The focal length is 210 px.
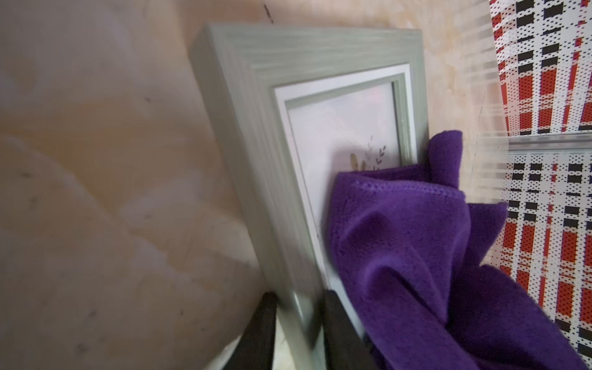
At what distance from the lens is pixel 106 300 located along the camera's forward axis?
2.43 inches

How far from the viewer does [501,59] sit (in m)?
0.457

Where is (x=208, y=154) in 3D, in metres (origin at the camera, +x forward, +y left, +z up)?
(0.077, 0.032, 0.010)

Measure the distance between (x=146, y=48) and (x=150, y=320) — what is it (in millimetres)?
80

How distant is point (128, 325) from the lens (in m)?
0.065

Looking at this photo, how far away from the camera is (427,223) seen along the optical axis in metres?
0.125

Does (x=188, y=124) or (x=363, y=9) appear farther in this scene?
(x=363, y=9)

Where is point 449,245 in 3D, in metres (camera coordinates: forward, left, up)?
(0.122, -0.089, -0.033)

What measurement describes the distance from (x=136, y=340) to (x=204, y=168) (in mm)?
55

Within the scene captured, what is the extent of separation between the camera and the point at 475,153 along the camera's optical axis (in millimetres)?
351

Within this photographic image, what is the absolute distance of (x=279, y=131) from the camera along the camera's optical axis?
0.256 feet

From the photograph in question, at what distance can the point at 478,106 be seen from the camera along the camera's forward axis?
1.115 feet

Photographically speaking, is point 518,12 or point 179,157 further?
point 518,12

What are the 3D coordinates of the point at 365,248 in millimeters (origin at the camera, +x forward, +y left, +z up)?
(97, -32, -27)

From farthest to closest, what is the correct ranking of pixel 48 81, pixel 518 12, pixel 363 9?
pixel 518 12, pixel 363 9, pixel 48 81

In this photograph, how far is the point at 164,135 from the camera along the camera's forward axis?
6.8 cm

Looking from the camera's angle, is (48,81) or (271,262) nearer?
(48,81)

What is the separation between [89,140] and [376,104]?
0.429ft

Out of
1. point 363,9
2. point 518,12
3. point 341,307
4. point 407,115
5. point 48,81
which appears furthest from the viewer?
point 518,12

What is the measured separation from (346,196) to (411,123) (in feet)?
0.284

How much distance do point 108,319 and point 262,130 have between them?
7.1 centimetres

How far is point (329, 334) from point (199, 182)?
0.227 ft

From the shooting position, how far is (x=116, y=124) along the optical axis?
6.0cm
